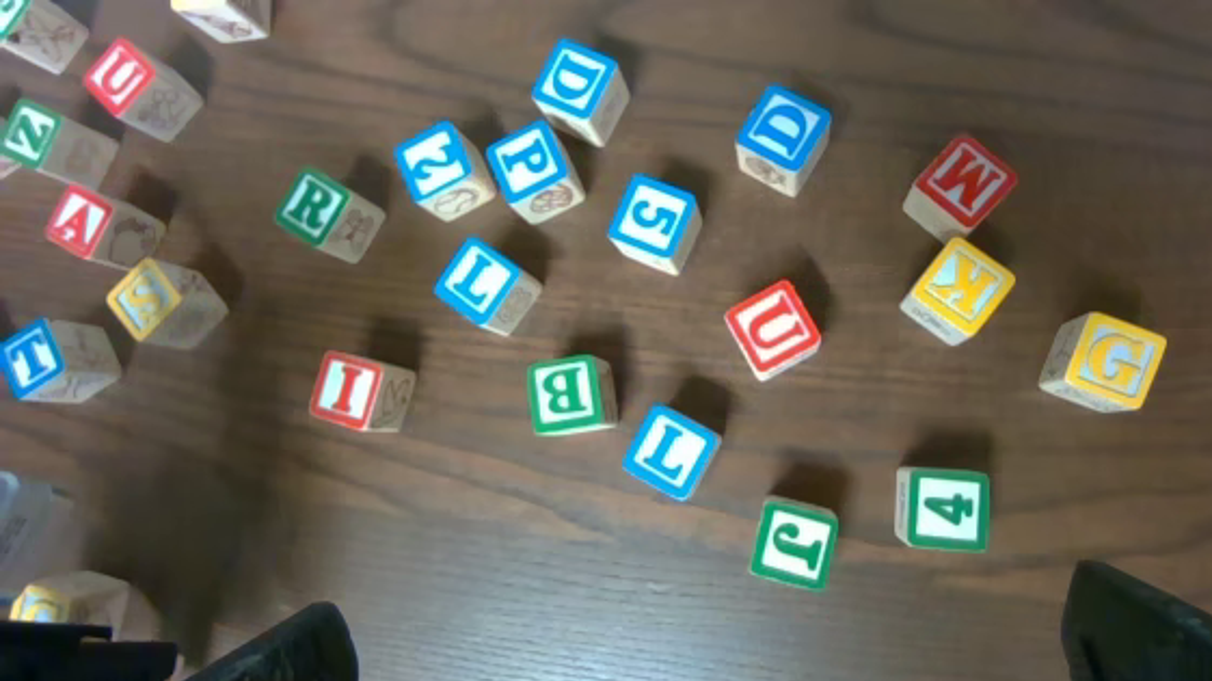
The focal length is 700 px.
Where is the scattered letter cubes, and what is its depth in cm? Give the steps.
Pixel: (772, 327)
Opposite edges: (754, 294), (793, 366)
Span in pixels = √((793 - 754)² + (366 - 294)²) = 82 px
Physical span ≈ 3.4 cm
Depth = focal length · physical span / span in pixels = 700 · 3.4 / 82 = 29.0 cm
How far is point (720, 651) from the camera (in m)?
0.309
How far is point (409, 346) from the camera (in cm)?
34.1
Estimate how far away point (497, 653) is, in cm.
32.2
